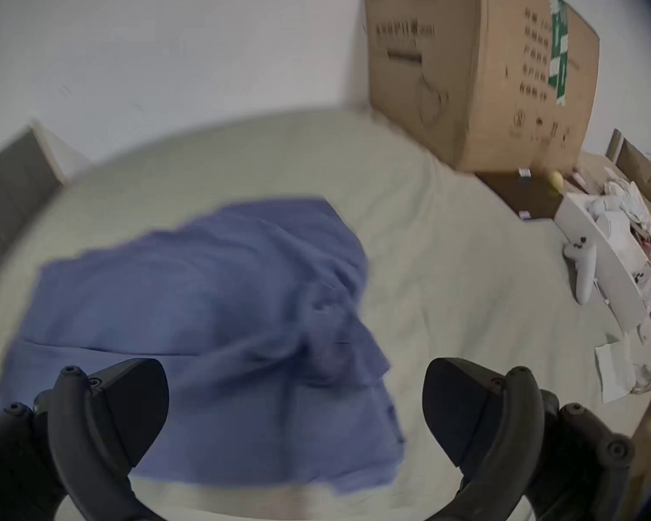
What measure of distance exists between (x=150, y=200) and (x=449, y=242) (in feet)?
1.801

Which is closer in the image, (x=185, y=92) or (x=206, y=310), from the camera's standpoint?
(x=206, y=310)

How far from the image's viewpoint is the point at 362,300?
0.261 meters

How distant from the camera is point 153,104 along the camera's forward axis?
65.1 cm

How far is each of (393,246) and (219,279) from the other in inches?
8.63

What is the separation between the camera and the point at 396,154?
490 mm

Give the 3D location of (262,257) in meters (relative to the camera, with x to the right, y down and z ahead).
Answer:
(-0.075, -0.004, 0.286)

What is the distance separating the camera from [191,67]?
599 mm

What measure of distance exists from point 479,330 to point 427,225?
0.545ft

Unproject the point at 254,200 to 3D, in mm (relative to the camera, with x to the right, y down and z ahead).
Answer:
(-112, -96, 373)

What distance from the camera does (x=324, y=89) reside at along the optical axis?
78.5cm

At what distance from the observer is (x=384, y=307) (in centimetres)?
25.6

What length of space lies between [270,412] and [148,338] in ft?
0.527

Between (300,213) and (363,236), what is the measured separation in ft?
0.308

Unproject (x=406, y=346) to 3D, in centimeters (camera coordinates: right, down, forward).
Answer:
(8.1, 8.4, 22.7)

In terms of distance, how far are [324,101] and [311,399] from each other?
96.5 cm

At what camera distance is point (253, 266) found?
278 mm

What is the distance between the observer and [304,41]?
2.066 feet

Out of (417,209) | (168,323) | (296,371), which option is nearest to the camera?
(296,371)

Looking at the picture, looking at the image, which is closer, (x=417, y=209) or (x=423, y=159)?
(x=417, y=209)

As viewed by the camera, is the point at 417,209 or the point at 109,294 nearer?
the point at 109,294

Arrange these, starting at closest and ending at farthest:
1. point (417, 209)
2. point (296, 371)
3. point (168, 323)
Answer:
point (296, 371)
point (168, 323)
point (417, 209)

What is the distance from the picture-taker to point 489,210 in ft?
1.196
